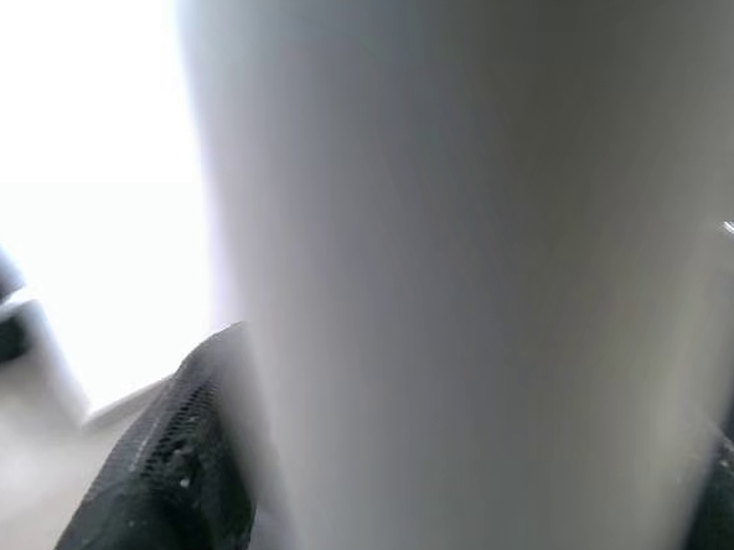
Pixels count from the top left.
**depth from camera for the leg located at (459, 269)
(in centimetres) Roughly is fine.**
Around 5 centimetres

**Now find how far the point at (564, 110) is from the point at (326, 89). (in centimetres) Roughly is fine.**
Around 3 centimetres

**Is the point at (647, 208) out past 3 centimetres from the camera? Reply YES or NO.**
YES

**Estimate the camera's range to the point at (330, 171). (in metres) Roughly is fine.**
Around 0.06 metres

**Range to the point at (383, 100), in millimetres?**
Around 65 millimetres

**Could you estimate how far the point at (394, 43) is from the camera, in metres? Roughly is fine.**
Around 0.06 metres

